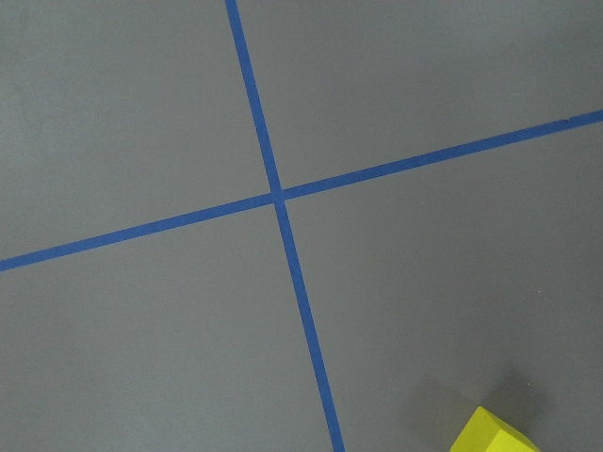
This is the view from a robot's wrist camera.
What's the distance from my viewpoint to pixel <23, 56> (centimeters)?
41.7 cm
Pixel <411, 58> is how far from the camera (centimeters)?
40.0 cm
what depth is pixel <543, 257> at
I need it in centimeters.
39.3 cm
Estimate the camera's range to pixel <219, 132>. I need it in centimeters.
40.7 cm
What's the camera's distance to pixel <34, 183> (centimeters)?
41.3 cm
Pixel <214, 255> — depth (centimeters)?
40.6 cm
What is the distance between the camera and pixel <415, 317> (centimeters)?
39.7 cm
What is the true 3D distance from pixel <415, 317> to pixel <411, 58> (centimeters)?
23.7 cm
